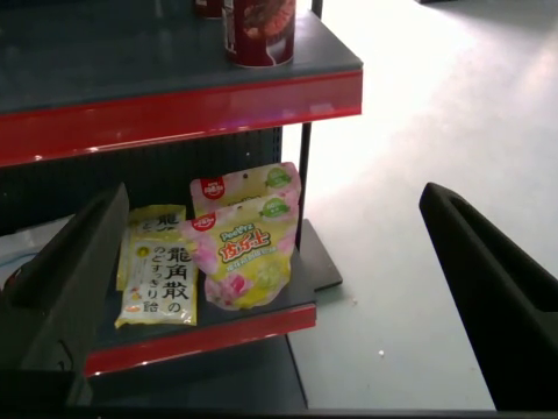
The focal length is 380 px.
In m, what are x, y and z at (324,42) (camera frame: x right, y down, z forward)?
(0.046, -0.169, 0.393)

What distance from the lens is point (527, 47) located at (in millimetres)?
2648

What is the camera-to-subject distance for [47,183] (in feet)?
2.321

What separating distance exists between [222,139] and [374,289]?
2.742 ft

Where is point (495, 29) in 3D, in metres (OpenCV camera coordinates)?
(1.491, -1.242, 2.786)

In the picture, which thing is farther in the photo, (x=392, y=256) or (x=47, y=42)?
(x=392, y=256)

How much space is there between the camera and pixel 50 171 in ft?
2.289

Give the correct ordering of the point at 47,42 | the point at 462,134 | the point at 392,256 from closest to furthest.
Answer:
the point at 47,42 → the point at 392,256 → the point at 462,134

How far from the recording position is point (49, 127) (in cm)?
29.6

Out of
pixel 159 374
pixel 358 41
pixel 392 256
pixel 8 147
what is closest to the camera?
pixel 8 147

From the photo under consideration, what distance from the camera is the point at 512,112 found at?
2.144 meters

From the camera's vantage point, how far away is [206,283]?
2.049 ft

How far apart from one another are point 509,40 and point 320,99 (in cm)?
297.2

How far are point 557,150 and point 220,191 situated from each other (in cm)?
199.4

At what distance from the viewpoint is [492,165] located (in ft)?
6.063

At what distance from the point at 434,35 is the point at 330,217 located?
72.17 inches

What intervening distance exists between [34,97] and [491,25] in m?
3.279

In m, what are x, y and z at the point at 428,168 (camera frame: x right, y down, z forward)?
(0.672, -0.186, 1.796)

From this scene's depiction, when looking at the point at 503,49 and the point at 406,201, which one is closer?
the point at 406,201

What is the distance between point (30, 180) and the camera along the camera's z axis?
695 mm

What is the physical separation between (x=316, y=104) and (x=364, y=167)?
1456 mm

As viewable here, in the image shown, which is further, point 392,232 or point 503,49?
point 503,49

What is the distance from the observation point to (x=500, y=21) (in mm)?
2880
